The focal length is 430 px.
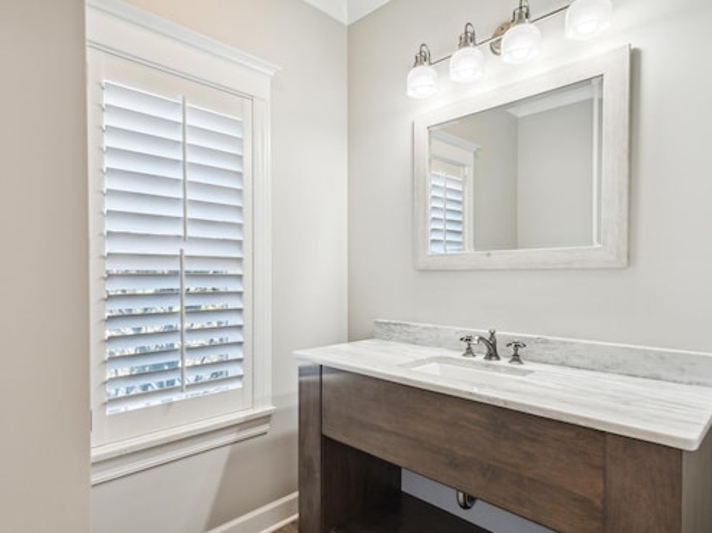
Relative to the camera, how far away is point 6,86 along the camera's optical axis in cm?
54

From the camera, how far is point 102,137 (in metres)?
1.54

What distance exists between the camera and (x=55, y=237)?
576mm

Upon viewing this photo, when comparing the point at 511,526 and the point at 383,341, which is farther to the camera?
the point at 383,341

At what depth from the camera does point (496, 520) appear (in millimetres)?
1742

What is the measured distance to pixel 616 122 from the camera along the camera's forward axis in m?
1.45

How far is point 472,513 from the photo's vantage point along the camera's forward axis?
1.82m

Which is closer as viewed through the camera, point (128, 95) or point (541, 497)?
point (541, 497)

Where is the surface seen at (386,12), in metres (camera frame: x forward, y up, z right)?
(2.22, 1.29, 0.15)

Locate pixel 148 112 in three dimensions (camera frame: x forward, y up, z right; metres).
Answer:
(1.65, 0.58, -0.79)

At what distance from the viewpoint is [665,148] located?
1.37m

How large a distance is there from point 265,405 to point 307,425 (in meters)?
0.34

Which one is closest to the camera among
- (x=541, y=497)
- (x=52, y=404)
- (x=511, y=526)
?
(x=52, y=404)

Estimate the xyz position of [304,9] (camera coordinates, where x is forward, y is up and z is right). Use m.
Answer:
(2.21, 1.30, -0.26)

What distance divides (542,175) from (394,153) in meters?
0.76

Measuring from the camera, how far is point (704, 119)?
4.28 ft

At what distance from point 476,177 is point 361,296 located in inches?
34.4

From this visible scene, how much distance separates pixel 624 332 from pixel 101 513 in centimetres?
195

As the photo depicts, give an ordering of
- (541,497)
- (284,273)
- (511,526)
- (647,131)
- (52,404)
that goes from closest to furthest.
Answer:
(52,404) < (541,497) < (647,131) < (511,526) < (284,273)

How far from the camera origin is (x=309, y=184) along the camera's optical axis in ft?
7.32

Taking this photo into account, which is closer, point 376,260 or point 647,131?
point 647,131

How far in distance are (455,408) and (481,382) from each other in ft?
0.38

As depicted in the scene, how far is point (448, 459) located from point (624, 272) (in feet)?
2.85
